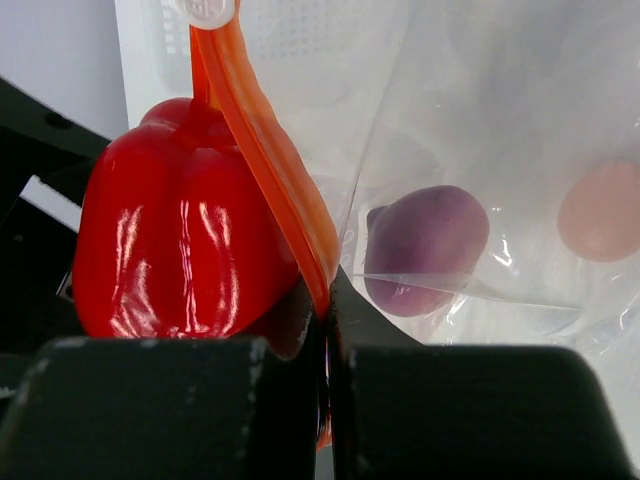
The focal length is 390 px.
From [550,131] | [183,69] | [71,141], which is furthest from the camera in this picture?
[183,69]

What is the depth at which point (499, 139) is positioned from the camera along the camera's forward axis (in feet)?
0.94

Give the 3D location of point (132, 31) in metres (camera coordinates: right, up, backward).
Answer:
(-0.295, 0.323, -0.593)

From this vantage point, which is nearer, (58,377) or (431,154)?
(58,377)

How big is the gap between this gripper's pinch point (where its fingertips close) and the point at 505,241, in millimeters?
208

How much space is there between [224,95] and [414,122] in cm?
25.8

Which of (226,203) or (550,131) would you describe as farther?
(550,131)

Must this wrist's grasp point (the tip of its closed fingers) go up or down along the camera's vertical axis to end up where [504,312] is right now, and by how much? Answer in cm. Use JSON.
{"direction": "down", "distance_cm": 3.9}

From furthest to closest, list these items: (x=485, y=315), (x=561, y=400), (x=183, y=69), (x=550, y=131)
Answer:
(x=183, y=69) → (x=485, y=315) → (x=550, y=131) → (x=561, y=400)

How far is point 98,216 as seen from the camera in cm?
11.9

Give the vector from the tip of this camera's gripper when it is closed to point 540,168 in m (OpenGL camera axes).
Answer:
(0.154, 0.069, -0.126)

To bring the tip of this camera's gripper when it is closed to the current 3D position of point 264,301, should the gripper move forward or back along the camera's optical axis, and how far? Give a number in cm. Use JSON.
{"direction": "back", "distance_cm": 3.5}

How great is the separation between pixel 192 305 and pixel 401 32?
291 mm

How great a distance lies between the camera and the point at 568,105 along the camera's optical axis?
0.25 m

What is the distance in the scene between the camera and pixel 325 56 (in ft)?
1.21

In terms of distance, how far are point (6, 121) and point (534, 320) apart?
34.4 cm

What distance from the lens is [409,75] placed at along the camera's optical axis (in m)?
0.32

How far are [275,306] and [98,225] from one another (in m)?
0.06

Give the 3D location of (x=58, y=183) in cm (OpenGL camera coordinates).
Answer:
(-12.1, 2.7, -17.5)

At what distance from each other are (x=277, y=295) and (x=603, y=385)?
289mm

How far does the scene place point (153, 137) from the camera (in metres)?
0.12

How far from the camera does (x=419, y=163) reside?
0.34 m

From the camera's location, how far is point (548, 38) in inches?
9.91

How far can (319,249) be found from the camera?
0.11 meters

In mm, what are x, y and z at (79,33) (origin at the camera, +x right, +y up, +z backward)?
(-395, 336, -622)

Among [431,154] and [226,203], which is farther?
[431,154]

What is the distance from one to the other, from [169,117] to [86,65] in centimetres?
67.7
